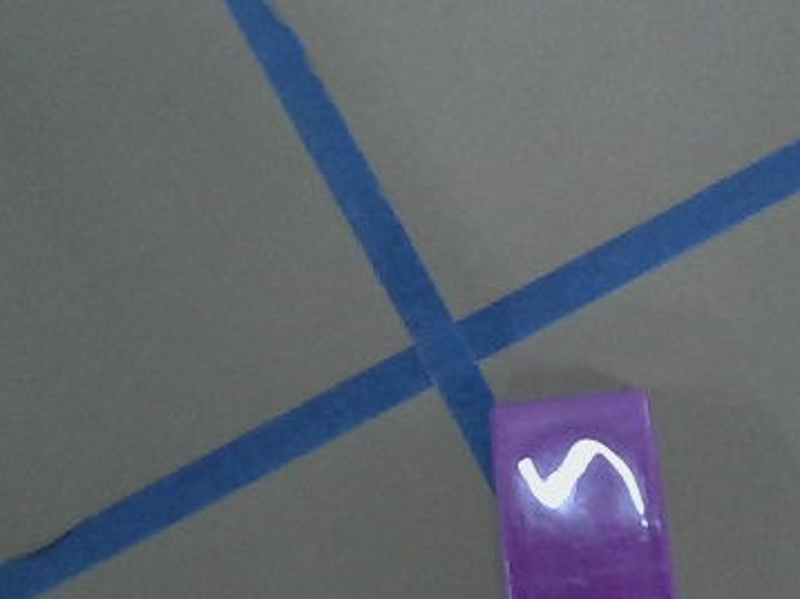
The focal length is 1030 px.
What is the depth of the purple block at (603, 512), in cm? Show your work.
Real size ≈ 3.0 cm
Edges: (502, 524), (661, 506)
Size in the image = √((661 − 502)² + (524 − 506)²) = 160 px
Depth = focal length × real size / size in the image = 1030 × 3.0 / 160 = 19.3 cm
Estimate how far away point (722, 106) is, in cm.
22.0
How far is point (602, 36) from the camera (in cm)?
22.1
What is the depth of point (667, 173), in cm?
22.1
